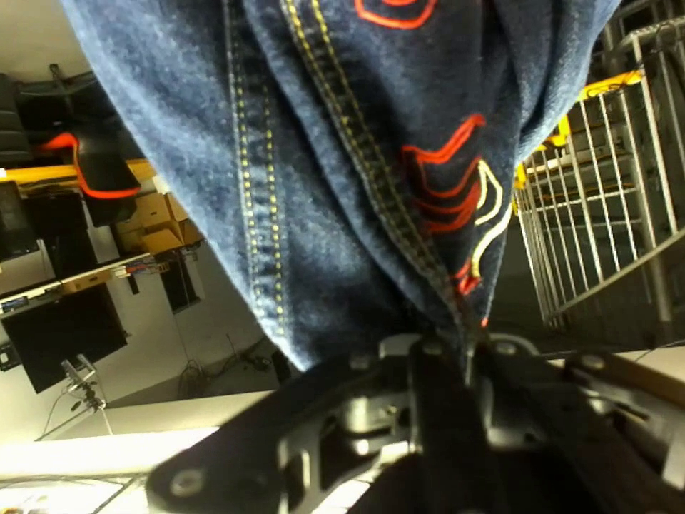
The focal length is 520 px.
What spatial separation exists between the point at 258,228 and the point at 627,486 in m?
0.096

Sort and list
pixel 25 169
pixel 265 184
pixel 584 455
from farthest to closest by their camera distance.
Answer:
pixel 25 169 → pixel 265 184 → pixel 584 455

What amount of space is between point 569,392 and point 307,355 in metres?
0.069

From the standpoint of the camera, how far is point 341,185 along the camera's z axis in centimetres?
13.3

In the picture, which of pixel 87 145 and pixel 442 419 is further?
pixel 87 145

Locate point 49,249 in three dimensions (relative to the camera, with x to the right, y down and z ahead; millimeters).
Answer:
(-2384, -61, 4248)

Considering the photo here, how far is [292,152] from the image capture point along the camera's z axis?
132mm

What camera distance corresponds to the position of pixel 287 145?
131 millimetres

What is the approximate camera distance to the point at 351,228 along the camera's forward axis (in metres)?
0.138

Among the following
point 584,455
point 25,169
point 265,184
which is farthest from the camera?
point 25,169

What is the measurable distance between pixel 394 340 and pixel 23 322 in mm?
4835

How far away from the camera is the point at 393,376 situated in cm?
12.4

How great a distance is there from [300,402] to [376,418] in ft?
0.081

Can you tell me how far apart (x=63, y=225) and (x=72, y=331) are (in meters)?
0.920

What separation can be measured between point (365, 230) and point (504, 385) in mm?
50

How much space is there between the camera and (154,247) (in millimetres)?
4922

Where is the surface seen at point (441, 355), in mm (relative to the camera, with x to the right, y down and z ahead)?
(24, 24, 125)

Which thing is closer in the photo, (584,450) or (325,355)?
(584,450)

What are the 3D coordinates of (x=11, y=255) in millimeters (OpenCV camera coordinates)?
(-2463, -8, 3878)

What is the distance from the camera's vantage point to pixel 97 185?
13.176 feet

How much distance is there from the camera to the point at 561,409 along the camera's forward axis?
0.319ft

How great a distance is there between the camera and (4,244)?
3.858 m

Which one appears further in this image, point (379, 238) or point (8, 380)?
point (8, 380)
